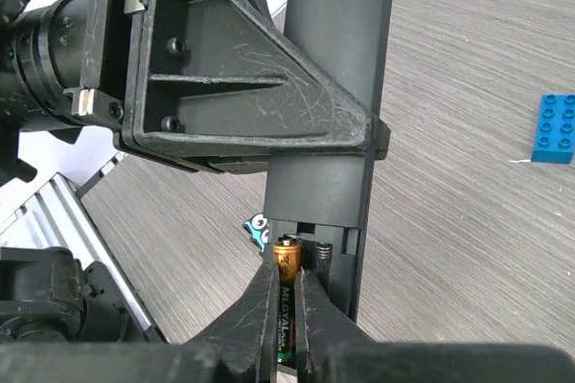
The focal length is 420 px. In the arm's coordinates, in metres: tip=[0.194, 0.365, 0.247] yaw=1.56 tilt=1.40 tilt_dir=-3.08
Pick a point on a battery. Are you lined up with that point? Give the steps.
Battery: pixel (287, 260)
Spot straight below the gripper: (288, 277)
Gap right in the image ≈ 0.005 m
Gap up in the image ≈ 0.001 m
Image right, in the arm's axes = (cos(yaw), sin(yaw)) = (cos(1.56), sin(1.56)) = (0.011, 1.000)
Image up, in the arm's axes = (-sin(yaw), cos(yaw)) = (-1.000, 0.011)
Move = gap right * image right + gap up * image up = 0.005 * (0.011, 1.000) + 0.001 * (-1.000, 0.011) = (-0.001, 0.005) m
New position = tip + move = (0.194, 0.365) + (-0.001, 0.005) = (0.193, 0.370) m
Distance to move = sqrt((-0.001)^2 + 0.005^2) = 0.005 m
Lined up (within 0.02 m)? 0.005 < 0.02, so yes
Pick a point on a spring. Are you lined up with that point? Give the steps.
Spring: pixel (324, 255)
Spot straight below the gripper: (288, 277)
Gap right in the image ≈ 0.016 m
Gap up in the image ≈ 0.004 m
Image right, in the arm's axes = (cos(yaw), sin(yaw)) = (cos(1.56), sin(1.56)) = (0.011, 1.000)
Image up, in the arm's axes = (-sin(yaw), cos(yaw)) = (-1.000, 0.011)
Move = gap right * image right + gap up * image up = 0.016 * (0.011, 1.000) + 0.004 * (-1.000, 0.011) = (-0.004, 0.016) m
New position = tip + move = (0.194, 0.365) + (-0.004, 0.016) = (0.190, 0.381) m
Distance to move = sqrt((-0.004)^2 + 0.016^2) = 0.016 m
Lined up (within 0.02 m)? 0.016 < 0.02, so yes
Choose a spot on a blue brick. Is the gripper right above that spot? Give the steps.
Blue brick: pixel (557, 126)
Spot straight below the gripper: (288, 277)
Gap right in the image ≈ 0.171 m
Gap up in the image ≈ 0.206 m
Image right, in the arm's axes = (cos(yaw), sin(yaw)) = (cos(1.56), sin(1.56)) = (0.011, 1.000)
Image up, in the arm's axes = (-sin(yaw), cos(yaw)) = (-1.000, 0.011)
Move = gap right * image right + gap up * image up = 0.171 * (0.011, 1.000) + 0.206 * (-1.000, 0.011) = (-0.204, 0.173) m
New position = tip + move = (0.194, 0.365) + (-0.204, 0.173) = (-0.010, 0.538) m
Distance to move = sqrt((-0.204)^2 + 0.173^2) = 0.267 m
Lined up (within 0.02 m)? 0.267 >= 0.02, so no
